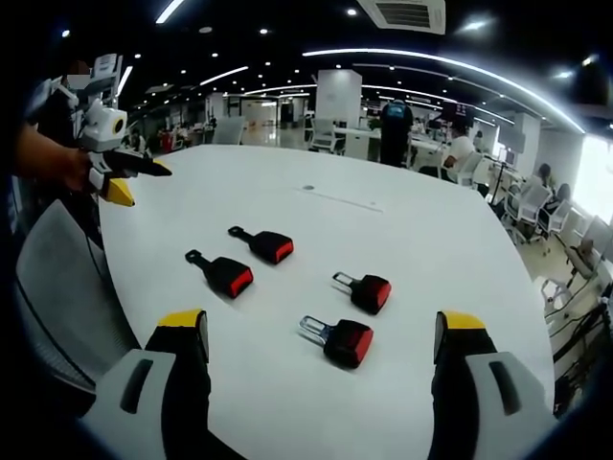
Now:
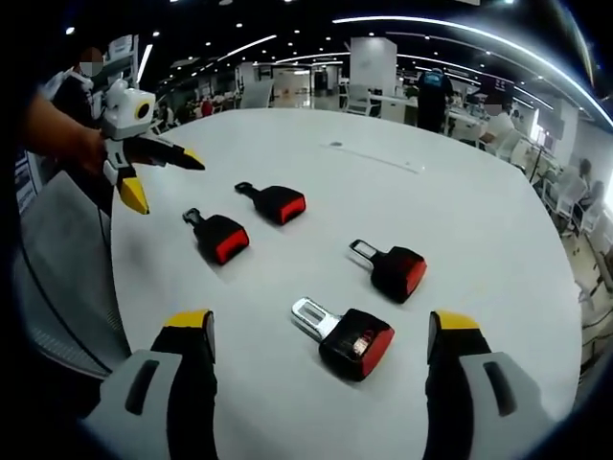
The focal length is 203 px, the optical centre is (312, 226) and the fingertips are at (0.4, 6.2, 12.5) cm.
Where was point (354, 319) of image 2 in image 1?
[345, 326]
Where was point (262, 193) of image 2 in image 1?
[256, 237]
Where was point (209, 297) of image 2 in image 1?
[227, 323]
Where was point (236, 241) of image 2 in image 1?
[244, 278]
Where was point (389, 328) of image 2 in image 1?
[369, 329]
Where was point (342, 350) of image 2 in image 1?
[340, 346]
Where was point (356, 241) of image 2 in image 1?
[337, 273]
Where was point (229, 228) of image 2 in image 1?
[237, 269]
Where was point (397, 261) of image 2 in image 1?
[369, 285]
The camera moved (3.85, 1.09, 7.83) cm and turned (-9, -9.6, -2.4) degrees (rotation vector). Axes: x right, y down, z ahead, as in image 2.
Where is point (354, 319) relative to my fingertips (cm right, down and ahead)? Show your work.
Match in image 1: (345, 326)
Lens distortion: too large to triangulate
Depth by eye ≈ 15.2 cm
Right of the camera ≈ 3.5 cm
Down from the camera ≈ 7.7 cm
Offset = (right, down, depth) - fingertips = (3.5, 7.7, 15.2) - (0.4, 6.2, 12.5) = (3.1, 1.5, 2.7) cm
Would closing now pinch that exact spot? no
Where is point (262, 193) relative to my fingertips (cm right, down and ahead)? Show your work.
Match in image 1: (256, 237)
Lens distortion: small
Corrected for the turn = (256, 237) rotated by (9, 9.6, 2.4) degrees = (291, 204)
Shift in x = 291 - 262 = 29 px
Pixels from centre = 291 - 312 = -21 px
Depth = (focal length × move right - pixels from centre × move ahead) / shift = (203 × 3.85 - (-21) × 7.83) / 29 = (781.55 - (-164.43)) / 29 = 945.98 / 29 = 32.6 cm
Right of the camera ≈ -8.2 cm
Down from the camera ≈ -5.5 cm
Offset = (right, down, depth) - fingertips = (-8.2, -5.5, 32.6) - (0.4, 6.2, 12.5) = (-8.6, -11.7, 20.1) cm
Would closing now pinch that exact spot? no
